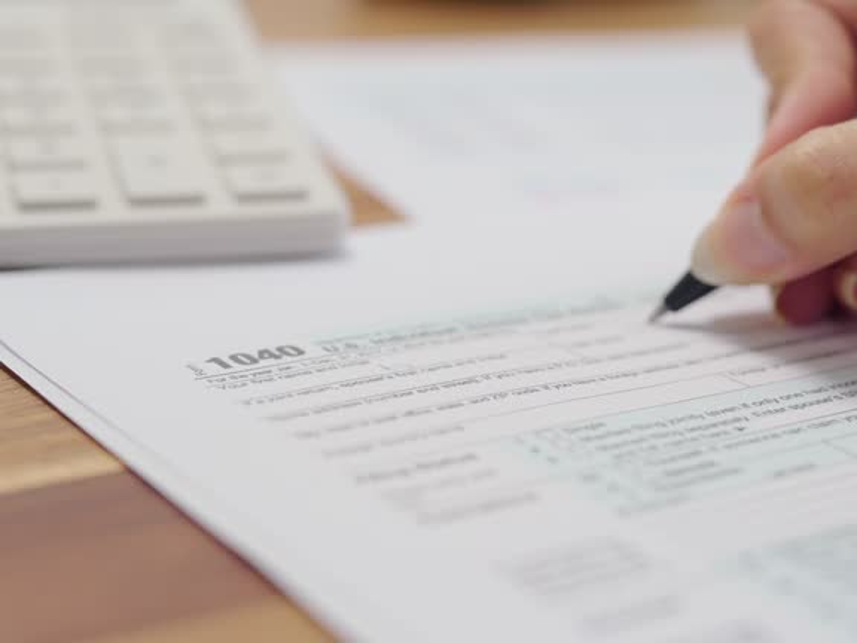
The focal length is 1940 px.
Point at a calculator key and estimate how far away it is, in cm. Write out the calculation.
Pixel: (159, 173)
Endpoints: (115, 162), (206, 183)
Apparent size = √((206 - 115)² + (183 - 162)²) = 93 px
Real size ≈ 1.6 cm
Distance = focal length · real size / apparent size = 1940 · 1.6 / 93 = 33.4 cm
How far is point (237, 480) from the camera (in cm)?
24.9
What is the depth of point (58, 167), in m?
0.328
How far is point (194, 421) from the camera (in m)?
0.262
